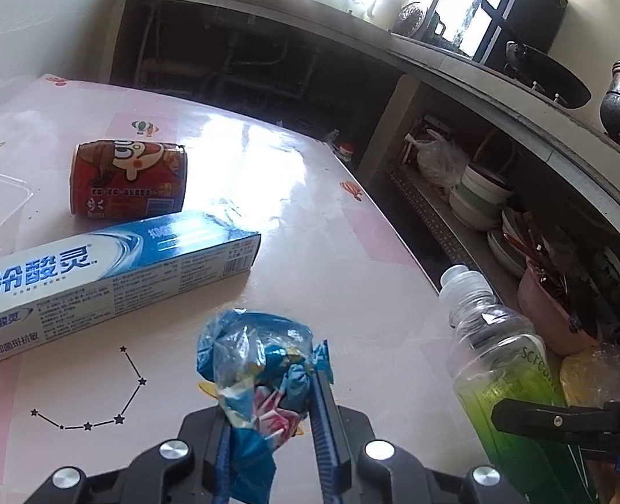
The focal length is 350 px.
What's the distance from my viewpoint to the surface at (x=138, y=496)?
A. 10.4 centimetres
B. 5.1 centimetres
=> B
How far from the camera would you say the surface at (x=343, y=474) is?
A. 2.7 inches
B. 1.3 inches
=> A
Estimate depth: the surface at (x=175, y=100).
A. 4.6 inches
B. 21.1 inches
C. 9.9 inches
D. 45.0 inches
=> B
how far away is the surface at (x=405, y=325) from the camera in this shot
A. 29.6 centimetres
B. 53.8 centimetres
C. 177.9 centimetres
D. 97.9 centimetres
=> A
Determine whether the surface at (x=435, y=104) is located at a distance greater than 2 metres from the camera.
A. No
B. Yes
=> A
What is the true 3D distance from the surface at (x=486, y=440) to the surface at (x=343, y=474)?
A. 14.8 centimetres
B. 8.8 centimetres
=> A
